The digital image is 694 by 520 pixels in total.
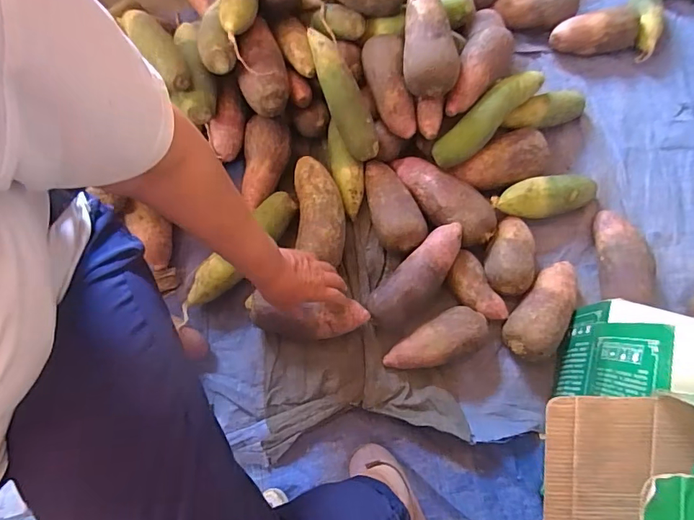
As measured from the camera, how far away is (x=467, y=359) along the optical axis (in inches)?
26.89

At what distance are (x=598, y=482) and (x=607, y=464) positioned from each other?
1.9 centimetres

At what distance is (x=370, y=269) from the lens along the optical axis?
0.73 m

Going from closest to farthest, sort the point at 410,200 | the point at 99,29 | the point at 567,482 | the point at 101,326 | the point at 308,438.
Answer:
the point at 99,29
the point at 101,326
the point at 567,482
the point at 308,438
the point at 410,200

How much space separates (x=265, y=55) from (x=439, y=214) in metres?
0.37

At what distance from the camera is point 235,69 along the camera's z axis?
668 mm

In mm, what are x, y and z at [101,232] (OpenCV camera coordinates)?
(-216, -24, 374)

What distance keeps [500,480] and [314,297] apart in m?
0.38

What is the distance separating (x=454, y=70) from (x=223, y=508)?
60.2 centimetres

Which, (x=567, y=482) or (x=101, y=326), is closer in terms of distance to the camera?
(x=101, y=326)

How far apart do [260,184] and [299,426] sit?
393 mm

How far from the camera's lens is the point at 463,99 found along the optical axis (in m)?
0.70

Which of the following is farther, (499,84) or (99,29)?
(499,84)

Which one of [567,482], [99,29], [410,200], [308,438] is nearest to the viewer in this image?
[99,29]

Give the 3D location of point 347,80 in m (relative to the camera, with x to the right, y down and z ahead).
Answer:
(0.000, -0.272, 0.670)

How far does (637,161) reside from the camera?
790mm

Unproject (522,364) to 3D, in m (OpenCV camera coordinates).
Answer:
(0.269, 0.162, 0.676)

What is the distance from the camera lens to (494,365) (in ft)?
2.24

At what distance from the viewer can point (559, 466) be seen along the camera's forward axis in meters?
0.40

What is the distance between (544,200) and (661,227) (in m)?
0.22

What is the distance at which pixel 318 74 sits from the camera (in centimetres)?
68.1

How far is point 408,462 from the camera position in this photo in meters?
0.64
